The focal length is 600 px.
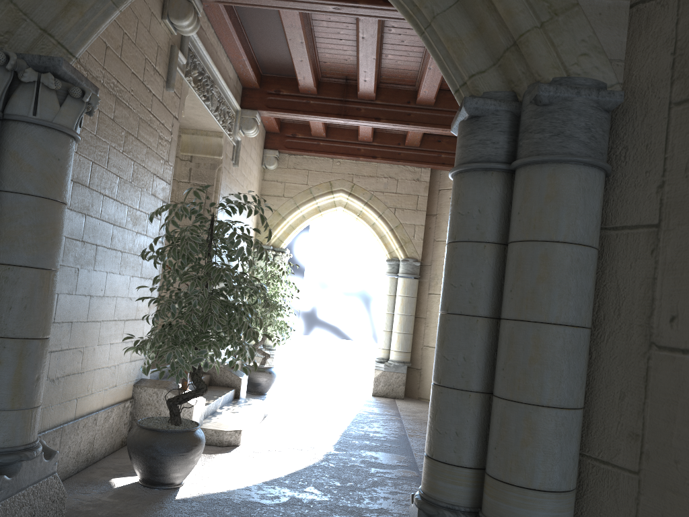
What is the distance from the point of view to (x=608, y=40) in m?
1.74

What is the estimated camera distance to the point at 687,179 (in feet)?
5.20

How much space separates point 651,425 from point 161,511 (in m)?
2.17

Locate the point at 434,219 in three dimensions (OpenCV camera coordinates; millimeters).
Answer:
(1163, -861, 7718)

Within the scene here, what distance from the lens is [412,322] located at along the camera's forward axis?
7.51 m

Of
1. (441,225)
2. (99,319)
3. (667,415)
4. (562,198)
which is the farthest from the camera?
(441,225)

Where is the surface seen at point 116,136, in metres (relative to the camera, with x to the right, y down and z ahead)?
(-1.25, -0.82, 3.27)

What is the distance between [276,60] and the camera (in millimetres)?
5672

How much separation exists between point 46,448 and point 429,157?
6104 millimetres

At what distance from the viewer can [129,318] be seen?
12.3ft

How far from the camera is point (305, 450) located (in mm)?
4285

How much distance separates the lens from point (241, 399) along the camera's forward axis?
545cm

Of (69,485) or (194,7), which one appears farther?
(194,7)

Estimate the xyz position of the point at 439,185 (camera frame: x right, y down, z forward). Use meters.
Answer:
(1.23, -1.30, 7.71)

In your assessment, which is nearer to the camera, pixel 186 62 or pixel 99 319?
pixel 99 319

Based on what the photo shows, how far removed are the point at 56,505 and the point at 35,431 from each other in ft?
1.18

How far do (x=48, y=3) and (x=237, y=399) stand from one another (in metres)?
3.99

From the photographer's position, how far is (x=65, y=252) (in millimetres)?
2862

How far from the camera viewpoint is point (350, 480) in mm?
3646

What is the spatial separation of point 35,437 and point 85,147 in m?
1.53

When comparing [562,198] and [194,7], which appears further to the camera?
[194,7]

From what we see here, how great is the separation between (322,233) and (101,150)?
6411 mm

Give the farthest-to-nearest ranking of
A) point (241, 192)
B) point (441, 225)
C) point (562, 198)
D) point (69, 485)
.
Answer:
point (441, 225) → point (241, 192) → point (69, 485) → point (562, 198)
